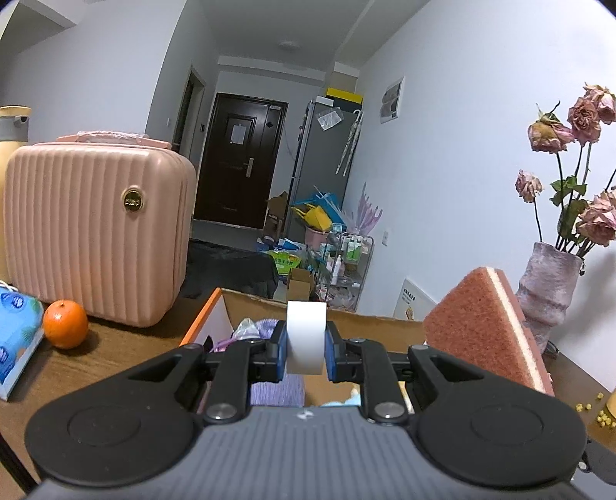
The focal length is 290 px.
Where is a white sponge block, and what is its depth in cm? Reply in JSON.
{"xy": [307, 335], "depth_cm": 13.6}
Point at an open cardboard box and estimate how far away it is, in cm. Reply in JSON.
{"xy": [216, 308], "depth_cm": 33.9}
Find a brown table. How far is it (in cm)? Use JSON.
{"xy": [116, 358], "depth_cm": 27.1}
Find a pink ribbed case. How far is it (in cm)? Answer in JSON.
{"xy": [97, 231], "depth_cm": 27.9}
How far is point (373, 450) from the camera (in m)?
0.046
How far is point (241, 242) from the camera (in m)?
3.866
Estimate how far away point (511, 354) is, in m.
0.120
